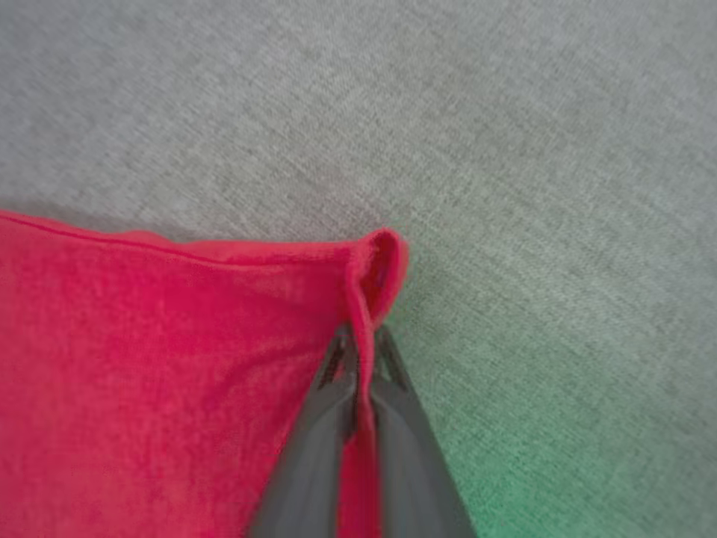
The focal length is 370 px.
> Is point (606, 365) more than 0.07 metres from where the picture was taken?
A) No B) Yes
B
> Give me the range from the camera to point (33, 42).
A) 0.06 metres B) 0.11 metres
B
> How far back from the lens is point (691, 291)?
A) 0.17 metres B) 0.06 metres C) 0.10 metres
C
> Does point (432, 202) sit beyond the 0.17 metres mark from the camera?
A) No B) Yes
A
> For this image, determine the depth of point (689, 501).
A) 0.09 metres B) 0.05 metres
A
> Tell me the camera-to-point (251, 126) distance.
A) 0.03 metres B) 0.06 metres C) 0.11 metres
C
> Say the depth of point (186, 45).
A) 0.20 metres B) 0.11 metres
B
